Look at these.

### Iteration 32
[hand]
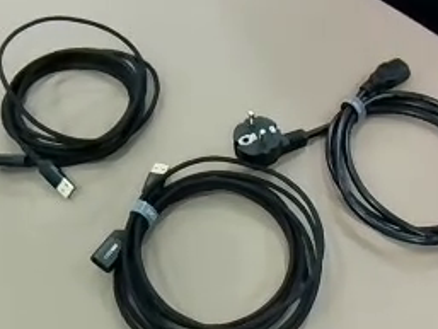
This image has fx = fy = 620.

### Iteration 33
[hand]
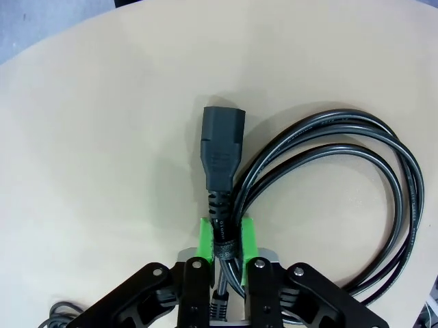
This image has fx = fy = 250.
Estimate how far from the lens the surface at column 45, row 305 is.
8.2 inches.
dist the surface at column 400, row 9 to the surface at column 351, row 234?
6.6 inches.
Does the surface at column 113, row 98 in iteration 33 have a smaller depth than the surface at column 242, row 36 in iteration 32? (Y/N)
Y.
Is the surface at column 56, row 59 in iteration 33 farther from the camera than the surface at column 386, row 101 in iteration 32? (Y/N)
N.
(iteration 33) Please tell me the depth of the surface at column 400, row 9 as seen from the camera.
4.4 inches.
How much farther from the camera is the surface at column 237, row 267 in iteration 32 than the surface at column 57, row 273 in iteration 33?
10.3 inches.
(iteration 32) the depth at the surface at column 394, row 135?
20.6 inches.
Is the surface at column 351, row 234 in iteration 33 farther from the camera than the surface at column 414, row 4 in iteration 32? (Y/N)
N.
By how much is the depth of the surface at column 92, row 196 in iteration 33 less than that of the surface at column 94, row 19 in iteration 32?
17.2 inches.
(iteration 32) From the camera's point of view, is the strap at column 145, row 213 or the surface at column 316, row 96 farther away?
The surface at column 316, row 96.
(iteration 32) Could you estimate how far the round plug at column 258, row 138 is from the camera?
18.7 inches.
